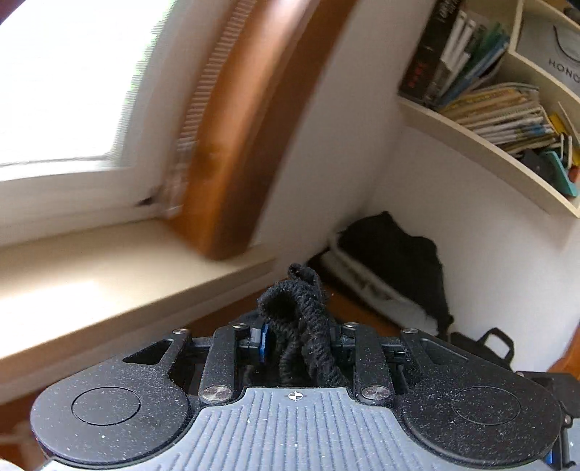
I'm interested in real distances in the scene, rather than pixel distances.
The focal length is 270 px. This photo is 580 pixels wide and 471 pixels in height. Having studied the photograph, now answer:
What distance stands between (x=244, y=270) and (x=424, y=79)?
560mm

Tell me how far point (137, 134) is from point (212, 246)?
157mm

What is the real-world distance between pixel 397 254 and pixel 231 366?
0.625 m

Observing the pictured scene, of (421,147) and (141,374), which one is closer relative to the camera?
(141,374)

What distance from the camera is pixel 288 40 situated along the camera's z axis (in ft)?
0.694

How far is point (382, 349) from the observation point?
0.083m

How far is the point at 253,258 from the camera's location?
0.347m

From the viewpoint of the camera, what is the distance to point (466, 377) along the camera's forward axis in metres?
0.060

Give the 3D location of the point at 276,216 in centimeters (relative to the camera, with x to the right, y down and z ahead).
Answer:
(-2.6, -4.3, 39.7)

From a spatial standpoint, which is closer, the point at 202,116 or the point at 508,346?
the point at 202,116

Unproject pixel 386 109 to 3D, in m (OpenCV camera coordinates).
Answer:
(0.202, -0.298, 0.517)

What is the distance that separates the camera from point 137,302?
0.644ft

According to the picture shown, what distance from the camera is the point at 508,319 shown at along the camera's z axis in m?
0.663

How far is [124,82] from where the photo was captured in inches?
8.36

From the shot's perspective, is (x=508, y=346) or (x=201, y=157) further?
(x=508, y=346)

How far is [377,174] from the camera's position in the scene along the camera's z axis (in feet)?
2.399

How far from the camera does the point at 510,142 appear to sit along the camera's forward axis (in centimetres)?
45.2

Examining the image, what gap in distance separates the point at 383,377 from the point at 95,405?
0.269 feet

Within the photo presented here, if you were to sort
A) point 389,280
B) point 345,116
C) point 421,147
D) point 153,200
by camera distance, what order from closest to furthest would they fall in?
point 153,200 → point 345,116 → point 389,280 → point 421,147

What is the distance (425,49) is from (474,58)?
13.4 cm

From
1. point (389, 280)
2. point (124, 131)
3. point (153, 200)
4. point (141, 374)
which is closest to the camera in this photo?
point (141, 374)

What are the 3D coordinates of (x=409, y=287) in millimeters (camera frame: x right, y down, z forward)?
(273, 100, 595)

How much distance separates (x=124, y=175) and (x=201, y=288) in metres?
0.158
